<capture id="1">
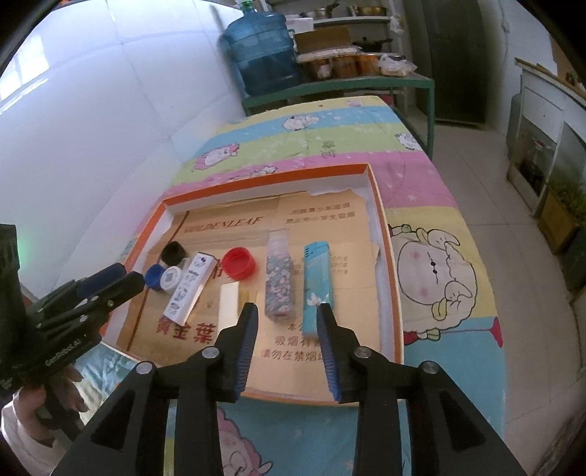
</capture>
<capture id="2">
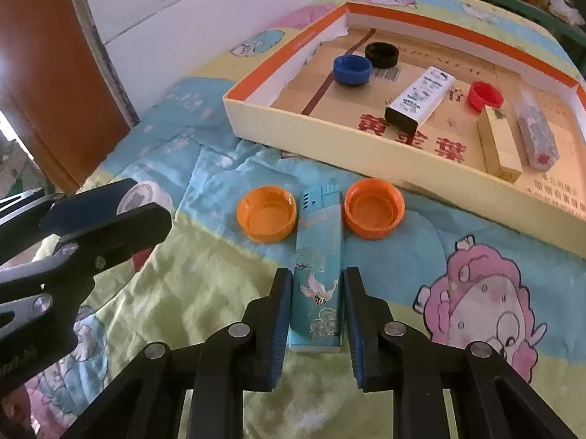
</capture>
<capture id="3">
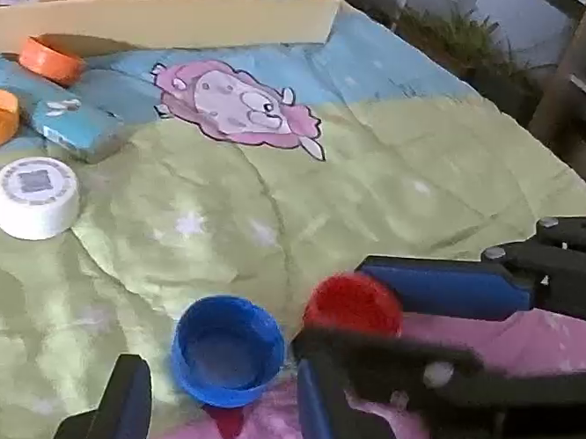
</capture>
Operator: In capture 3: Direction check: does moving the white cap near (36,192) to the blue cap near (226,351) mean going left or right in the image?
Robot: Right.
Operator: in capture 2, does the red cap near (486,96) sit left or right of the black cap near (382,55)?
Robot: Right.
